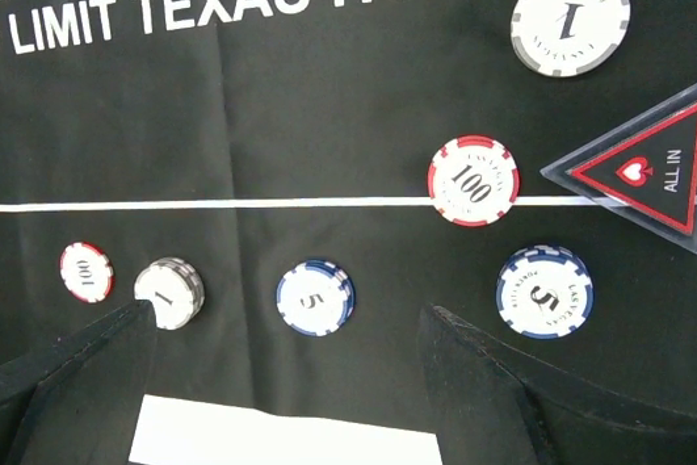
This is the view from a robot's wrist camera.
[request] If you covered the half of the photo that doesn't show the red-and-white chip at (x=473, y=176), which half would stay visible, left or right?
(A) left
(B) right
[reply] B
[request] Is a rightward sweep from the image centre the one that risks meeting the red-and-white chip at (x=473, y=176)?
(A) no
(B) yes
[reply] B
